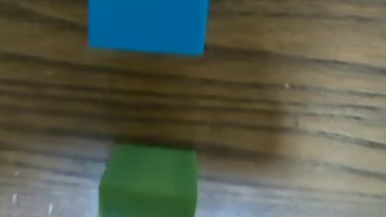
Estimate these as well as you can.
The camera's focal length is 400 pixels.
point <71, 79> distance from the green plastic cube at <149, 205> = 4.6 centimeters.
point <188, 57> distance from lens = 11.7 centimeters.
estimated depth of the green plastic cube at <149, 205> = 10.2 centimeters.
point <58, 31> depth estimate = 11.4 centimeters.
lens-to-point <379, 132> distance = 12.6 centimeters.
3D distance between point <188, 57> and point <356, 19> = 4.7 centimeters.
